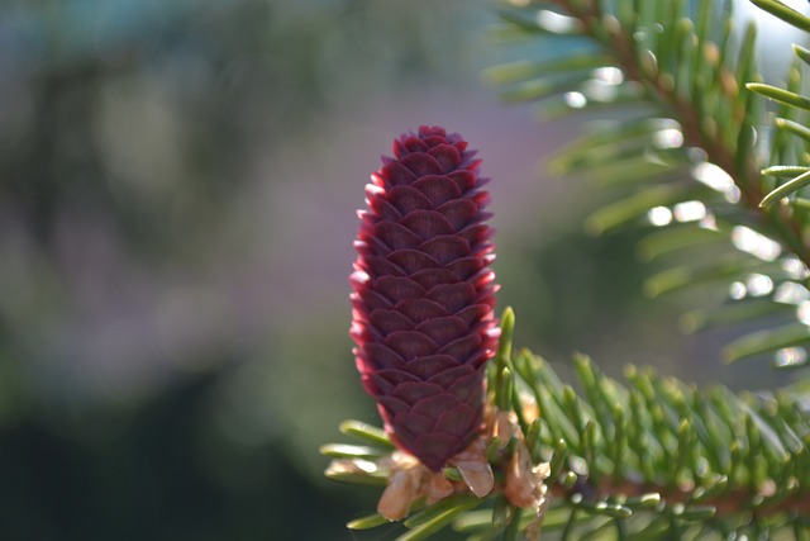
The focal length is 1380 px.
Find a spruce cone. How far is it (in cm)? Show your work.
Pixel: (427, 295)
Endpoints: (424, 128), (427, 465)
Apparent size = sqrt((427 - 424)^2 + (465 - 128)^2) = 337 px
Physical size ≈ 4.4 cm
Depth = focal length * physical size / apparent size = 1380 * 4.4 / 337 = 18.0 cm
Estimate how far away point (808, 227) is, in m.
0.21
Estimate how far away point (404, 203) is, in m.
0.18
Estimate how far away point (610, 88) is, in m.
0.24
